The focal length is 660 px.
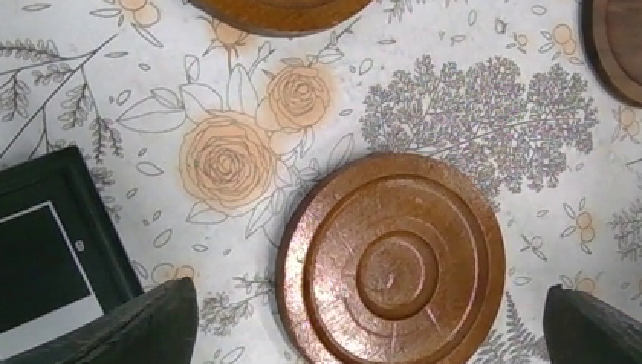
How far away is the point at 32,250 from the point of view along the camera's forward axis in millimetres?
233

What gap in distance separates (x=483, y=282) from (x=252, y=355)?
11.2 cm

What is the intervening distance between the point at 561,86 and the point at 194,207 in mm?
190

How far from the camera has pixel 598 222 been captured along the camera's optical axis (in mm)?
337

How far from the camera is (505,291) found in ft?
1.05

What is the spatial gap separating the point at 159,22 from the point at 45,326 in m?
0.12

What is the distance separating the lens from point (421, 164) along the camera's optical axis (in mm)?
292

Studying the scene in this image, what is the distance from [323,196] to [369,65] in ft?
0.21

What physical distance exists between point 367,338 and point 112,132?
13.6 centimetres

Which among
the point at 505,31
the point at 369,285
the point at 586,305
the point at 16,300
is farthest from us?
the point at 505,31

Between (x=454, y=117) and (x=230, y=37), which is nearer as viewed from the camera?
(x=230, y=37)

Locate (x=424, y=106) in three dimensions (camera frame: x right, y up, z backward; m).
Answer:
(0.048, 0.035, -0.302)

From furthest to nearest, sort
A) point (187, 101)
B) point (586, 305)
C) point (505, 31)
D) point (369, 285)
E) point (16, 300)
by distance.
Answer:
point (505, 31) > point (369, 285) > point (187, 101) > point (16, 300) > point (586, 305)

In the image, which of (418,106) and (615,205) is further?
(615,205)

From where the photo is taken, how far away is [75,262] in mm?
238

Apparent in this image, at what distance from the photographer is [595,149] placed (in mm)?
335

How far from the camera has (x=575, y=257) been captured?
0.33 metres

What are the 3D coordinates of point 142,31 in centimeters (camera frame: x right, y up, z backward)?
(-6.7, 5.7, -26.3)

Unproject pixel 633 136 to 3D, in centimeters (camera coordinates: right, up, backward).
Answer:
(16.9, 2.5, -34.2)

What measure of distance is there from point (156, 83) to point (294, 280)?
0.314ft

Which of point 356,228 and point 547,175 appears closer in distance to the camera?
point 356,228

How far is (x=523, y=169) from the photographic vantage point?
12.62 inches

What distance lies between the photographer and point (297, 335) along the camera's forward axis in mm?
277
